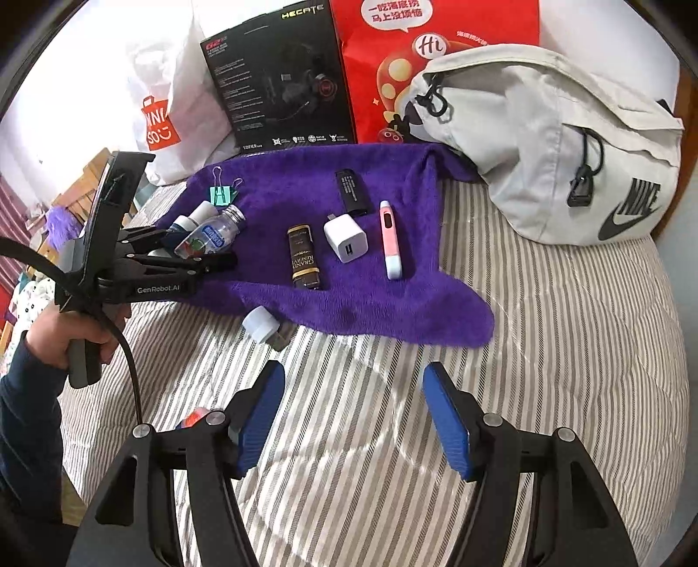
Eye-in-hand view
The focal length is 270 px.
Where in the image can you see a grey bag? Write "skip" for anything that's not in the picture.
(545,144)
Do you have the small white cap in sight?
Yes
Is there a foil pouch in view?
No
Point to a black-and-gold tube, then give the depth in centimeters. Write "skip" for anything that's not in the picture.
(303,257), 22.5 centimetres
